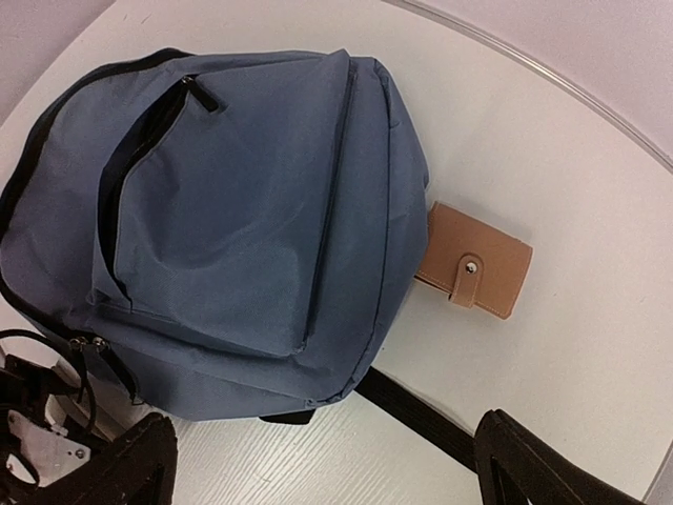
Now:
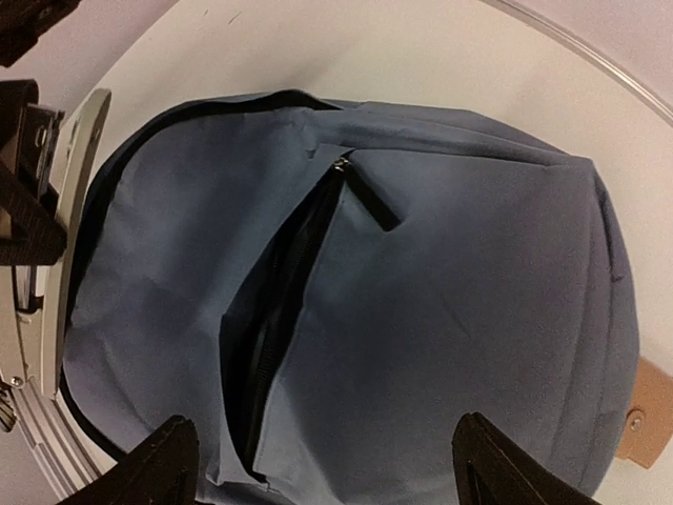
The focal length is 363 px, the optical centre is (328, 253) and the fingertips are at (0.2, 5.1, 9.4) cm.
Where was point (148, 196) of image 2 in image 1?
[72, 134]
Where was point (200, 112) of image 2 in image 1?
[109, 72]
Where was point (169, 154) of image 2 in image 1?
[88, 103]
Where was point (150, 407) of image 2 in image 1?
[57, 265]
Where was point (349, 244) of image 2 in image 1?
[190, 125]
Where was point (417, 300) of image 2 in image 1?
[228, 144]
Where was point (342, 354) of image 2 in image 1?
[174, 176]
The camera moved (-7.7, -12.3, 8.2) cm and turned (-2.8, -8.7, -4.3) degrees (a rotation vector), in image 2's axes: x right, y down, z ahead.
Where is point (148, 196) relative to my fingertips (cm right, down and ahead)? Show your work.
Match in image 1: (72, 134)
Lens distortion: too large to triangulate
Depth by eye ≈ 27.3 cm
Right of the camera ≈ -14.9 cm
Down from the camera ≈ -4.7 cm
Offset = (right, down, depth) - fingertips = (-14.9, -4.7, 27.3) - (0.2, 5.1, 9.4) = (-15.1, -9.8, 17.9) cm
Between the fingers? no
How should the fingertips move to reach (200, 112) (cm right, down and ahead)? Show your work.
Match in image 1: (109, 72)
Lens distortion: too large to triangulate
Depth by eye ≈ 26.2 cm
Right of the camera ≈ -10.3 cm
Down from the camera ≈ -11.3 cm
Offset = (right, down, depth) - fingertips = (-10.3, -11.3, 26.2) - (0.2, 5.1, 9.4) = (-10.5, -16.4, 16.8) cm
Between the fingers? no
